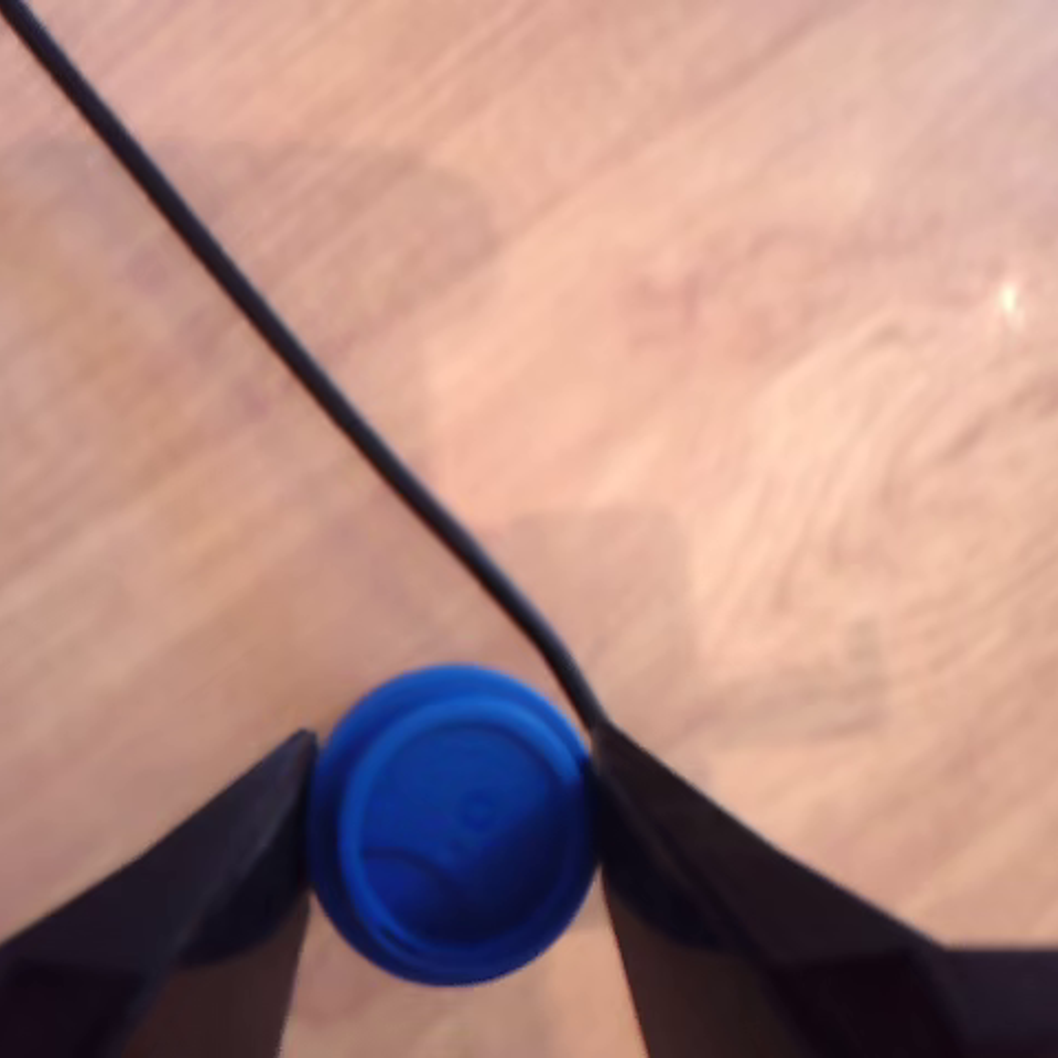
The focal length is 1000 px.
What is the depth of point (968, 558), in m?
0.188
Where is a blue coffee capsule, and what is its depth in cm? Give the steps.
Pixel: (452, 821)
Opposite edges: (306, 832), (588, 819)
Size in the image = √((588 - 306)² + (832 - 819)²) = 282 px
Physical size ≈ 3.2 cm
Depth = focal length × physical size / size in the image = 1000 × 3.2 / 282 = 11.3 cm
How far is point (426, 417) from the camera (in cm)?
17.4
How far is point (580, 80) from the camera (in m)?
0.186
